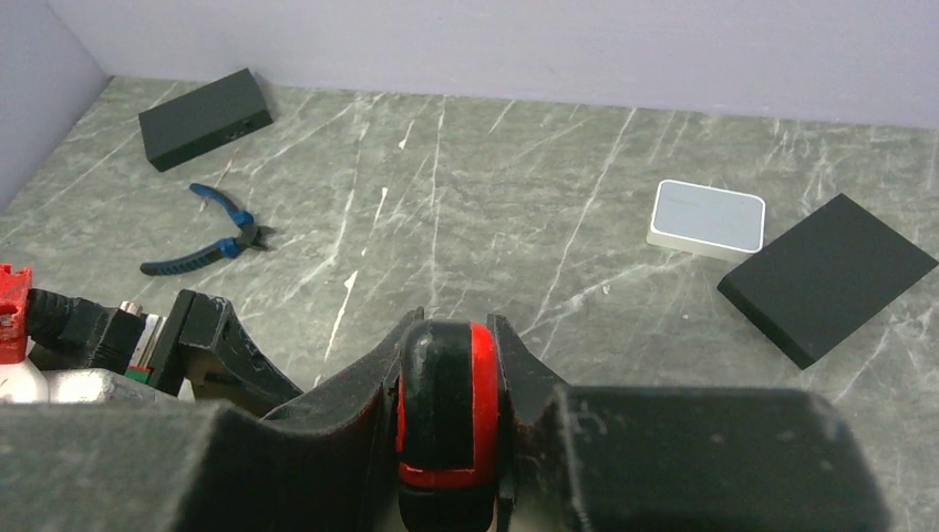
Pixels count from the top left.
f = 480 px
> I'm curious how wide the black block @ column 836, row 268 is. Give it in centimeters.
About 10.0 cm, judging by the image.
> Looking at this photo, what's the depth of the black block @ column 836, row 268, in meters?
I'd estimate 0.431 m.
